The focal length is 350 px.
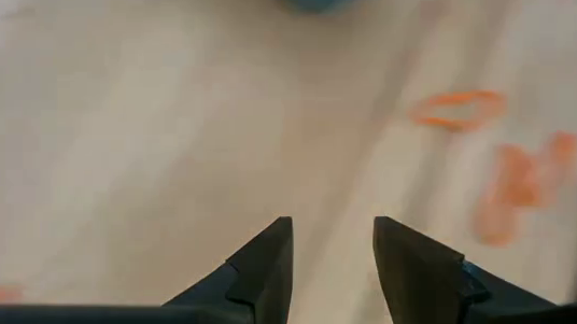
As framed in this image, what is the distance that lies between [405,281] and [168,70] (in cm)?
16.5

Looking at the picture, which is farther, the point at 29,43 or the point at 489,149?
the point at 489,149

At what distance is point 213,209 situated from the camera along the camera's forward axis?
194mm

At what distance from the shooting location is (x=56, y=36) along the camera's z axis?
178 millimetres

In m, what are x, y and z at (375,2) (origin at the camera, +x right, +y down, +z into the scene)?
(0.059, -0.108, 0.238)

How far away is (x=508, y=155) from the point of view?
0.876 ft

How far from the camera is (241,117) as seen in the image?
0.203 metres

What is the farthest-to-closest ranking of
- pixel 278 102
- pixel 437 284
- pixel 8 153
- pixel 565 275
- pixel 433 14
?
pixel 565 275, pixel 433 14, pixel 278 102, pixel 8 153, pixel 437 284

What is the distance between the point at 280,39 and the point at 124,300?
169mm

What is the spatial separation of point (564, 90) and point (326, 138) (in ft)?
0.763

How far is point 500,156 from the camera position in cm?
26.4

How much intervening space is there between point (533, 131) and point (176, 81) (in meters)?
0.276

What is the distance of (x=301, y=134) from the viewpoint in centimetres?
21.4

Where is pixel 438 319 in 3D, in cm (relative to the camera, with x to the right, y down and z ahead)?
(2.9, 3.0, 6.5)

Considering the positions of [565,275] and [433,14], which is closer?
[433,14]

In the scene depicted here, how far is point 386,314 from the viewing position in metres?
0.223

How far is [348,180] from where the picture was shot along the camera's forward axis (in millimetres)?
222

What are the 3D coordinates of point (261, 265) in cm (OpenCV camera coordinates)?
(-0.6, 2.2, 7.2)

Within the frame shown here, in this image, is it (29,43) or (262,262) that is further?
(29,43)

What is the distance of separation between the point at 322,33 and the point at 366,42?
0.032 metres

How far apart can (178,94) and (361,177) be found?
0.396 feet

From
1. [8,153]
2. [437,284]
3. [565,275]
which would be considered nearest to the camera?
[437,284]

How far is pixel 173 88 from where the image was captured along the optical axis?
0.633 feet
